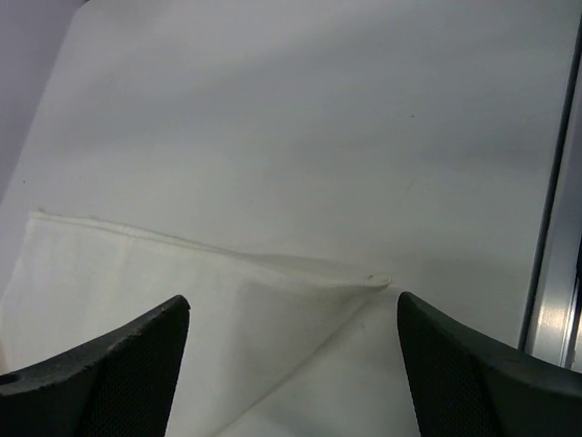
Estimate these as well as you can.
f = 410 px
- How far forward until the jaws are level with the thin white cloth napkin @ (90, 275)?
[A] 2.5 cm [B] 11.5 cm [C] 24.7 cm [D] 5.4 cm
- [B] 11.5 cm
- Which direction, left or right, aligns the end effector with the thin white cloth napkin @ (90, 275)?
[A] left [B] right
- [A] left
